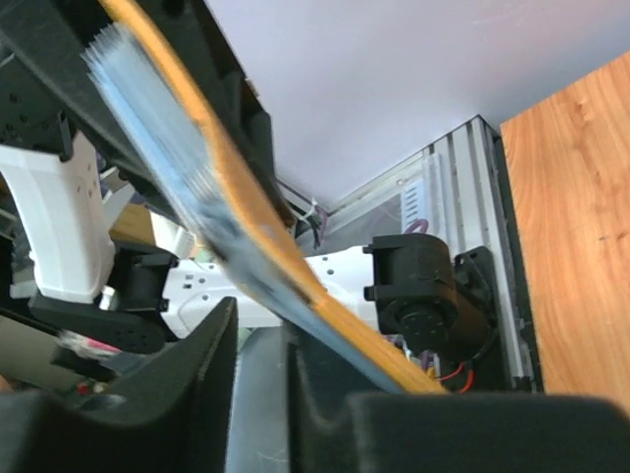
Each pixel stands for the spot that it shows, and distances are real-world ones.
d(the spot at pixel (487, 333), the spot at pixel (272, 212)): 41.8 cm.
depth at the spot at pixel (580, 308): 44.2 cm.
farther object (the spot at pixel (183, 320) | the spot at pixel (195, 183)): The spot at pixel (183, 320).
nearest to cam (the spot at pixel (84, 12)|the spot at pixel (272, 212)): The spot at pixel (272, 212).
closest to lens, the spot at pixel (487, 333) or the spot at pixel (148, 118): The spot at pixel (148, 118).
